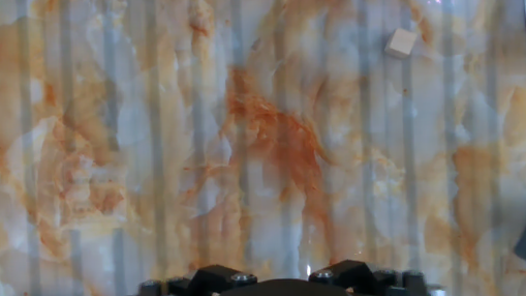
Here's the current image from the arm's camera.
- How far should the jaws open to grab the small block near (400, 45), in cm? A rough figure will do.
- 2 centimetres.
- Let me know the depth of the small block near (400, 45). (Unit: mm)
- 427 millimetres.
